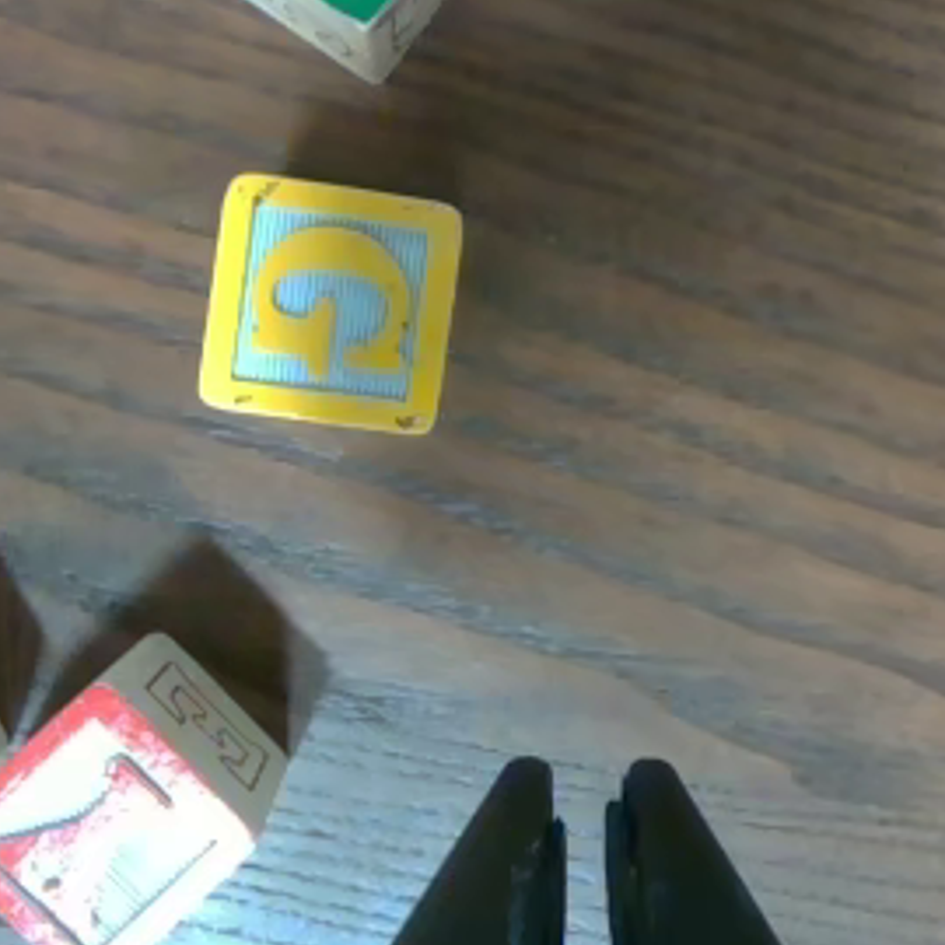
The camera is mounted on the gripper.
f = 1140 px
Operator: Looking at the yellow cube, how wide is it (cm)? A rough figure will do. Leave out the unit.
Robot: 3
